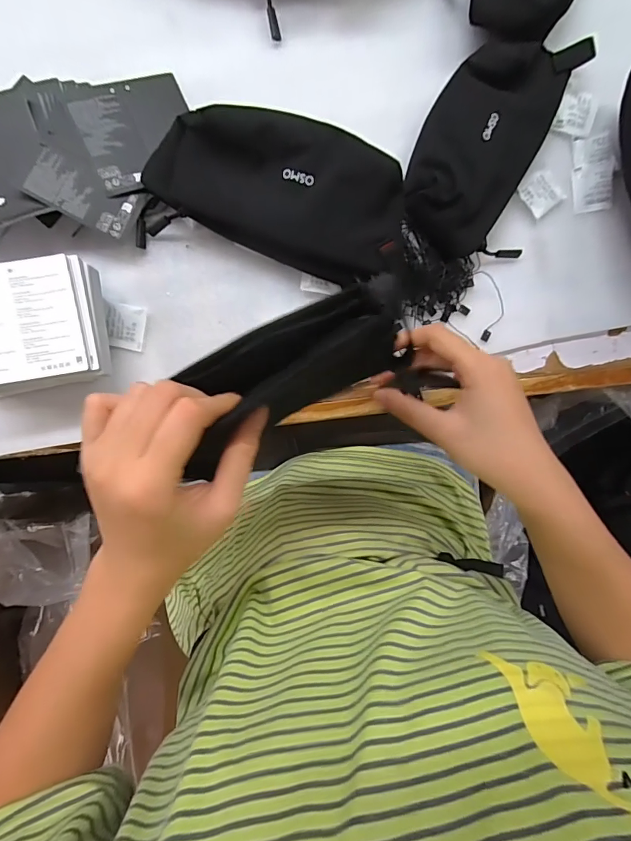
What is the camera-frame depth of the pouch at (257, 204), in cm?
34.8
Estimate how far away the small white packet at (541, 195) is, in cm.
38.9
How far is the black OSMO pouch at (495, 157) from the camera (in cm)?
37.0
